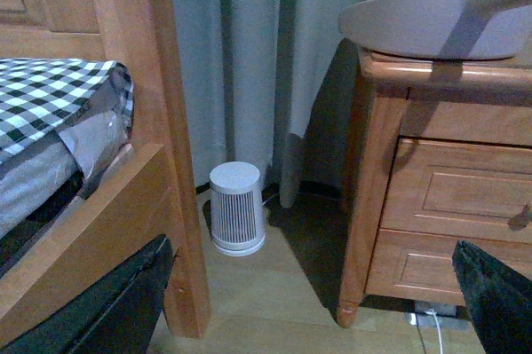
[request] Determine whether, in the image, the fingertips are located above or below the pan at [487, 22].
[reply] below
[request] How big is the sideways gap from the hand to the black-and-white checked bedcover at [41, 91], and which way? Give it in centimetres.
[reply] 20.4 left
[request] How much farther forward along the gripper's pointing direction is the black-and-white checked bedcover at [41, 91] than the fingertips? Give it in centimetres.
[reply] 20.6
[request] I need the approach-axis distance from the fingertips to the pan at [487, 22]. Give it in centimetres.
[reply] 28.0
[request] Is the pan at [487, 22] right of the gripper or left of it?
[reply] right
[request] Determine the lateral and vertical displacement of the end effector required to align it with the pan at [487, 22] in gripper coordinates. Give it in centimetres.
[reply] 18.6 right and 2.9 up
